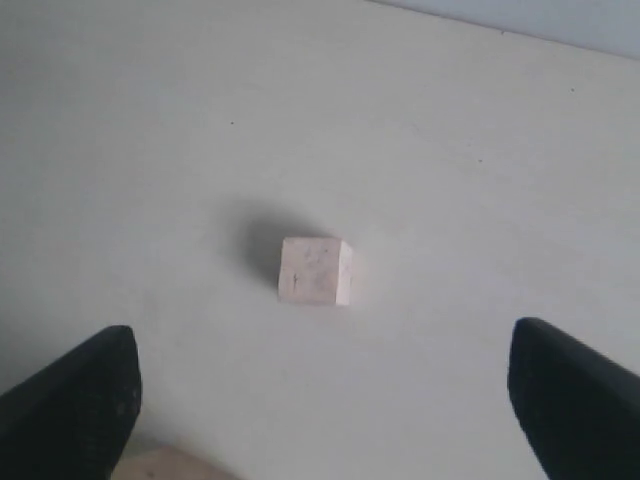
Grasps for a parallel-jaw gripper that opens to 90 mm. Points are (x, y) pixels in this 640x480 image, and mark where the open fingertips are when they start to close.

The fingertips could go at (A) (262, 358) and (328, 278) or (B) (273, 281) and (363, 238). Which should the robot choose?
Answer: B

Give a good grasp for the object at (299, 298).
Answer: [[281, 236], [369, 316]]

